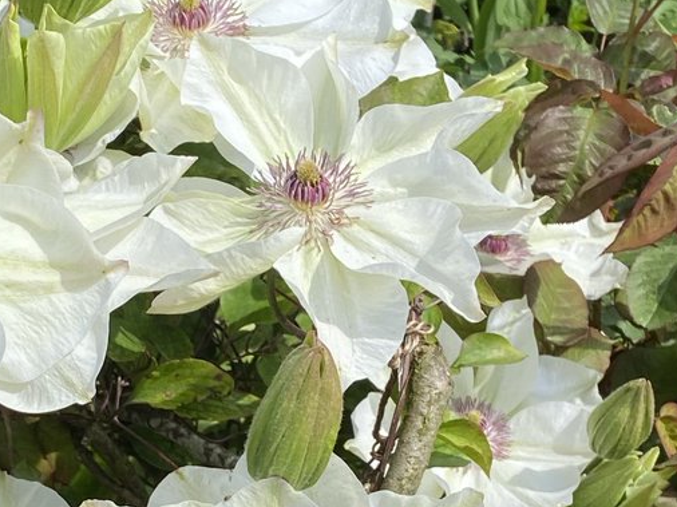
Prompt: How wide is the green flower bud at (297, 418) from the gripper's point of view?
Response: 0.9 inches

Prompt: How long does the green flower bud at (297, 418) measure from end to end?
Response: Approximately 1.5 inches.

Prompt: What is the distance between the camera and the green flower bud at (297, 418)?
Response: 23.2 inches from the camera.

